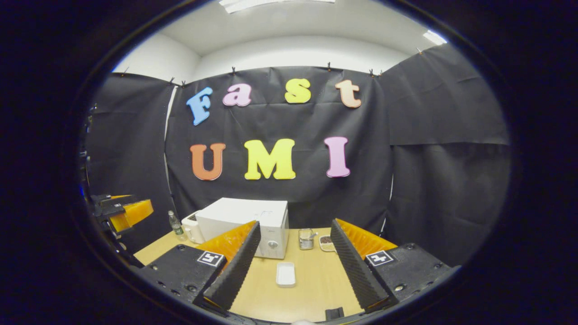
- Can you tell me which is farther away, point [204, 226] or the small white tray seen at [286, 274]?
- Point [204, 226].
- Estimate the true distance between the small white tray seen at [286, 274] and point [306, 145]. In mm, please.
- About 892 mm.
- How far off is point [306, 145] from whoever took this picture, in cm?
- About 100.6 cm.
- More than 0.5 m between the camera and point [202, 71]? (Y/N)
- Y.
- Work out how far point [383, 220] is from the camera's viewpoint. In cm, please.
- About 97.7 cm.
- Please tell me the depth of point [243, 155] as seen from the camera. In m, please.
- About 0.996 m.
